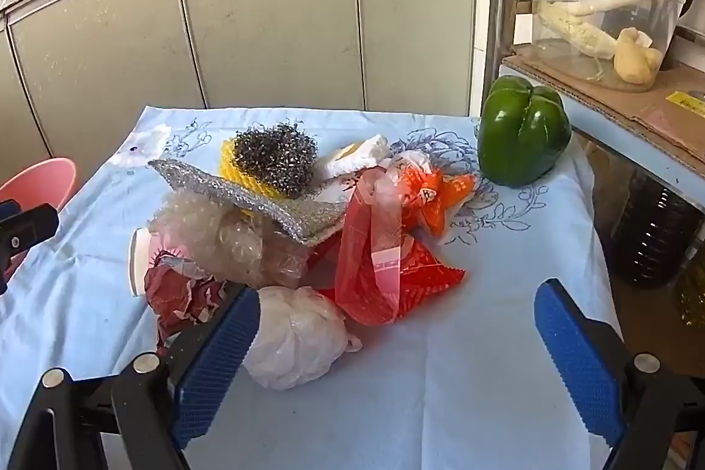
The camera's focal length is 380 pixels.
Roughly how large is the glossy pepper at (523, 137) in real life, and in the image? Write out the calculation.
Actual span ≈ 8.4 cm
Edges: (515, 187), (533, 86)
Apparent span = sqrt((533 - 515)^2 + (187 - 86)^2) = 103 px
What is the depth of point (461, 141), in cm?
35.9
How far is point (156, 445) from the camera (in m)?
0.043
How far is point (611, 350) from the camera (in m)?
0.072
